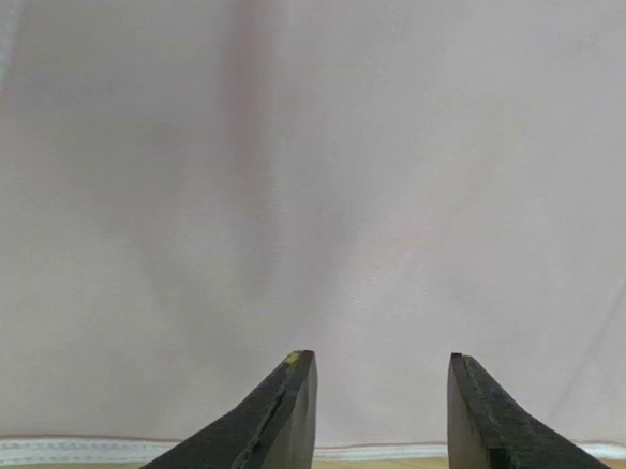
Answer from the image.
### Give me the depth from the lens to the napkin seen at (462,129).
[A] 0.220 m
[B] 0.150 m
A

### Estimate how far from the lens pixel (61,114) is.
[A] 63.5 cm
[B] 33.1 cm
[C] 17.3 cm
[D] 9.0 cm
C

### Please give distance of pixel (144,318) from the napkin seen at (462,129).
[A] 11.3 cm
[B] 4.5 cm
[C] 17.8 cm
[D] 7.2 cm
A

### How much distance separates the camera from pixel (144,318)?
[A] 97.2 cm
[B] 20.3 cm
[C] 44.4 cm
B

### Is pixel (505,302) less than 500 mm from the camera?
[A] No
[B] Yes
B

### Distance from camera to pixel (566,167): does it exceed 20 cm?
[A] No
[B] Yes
B

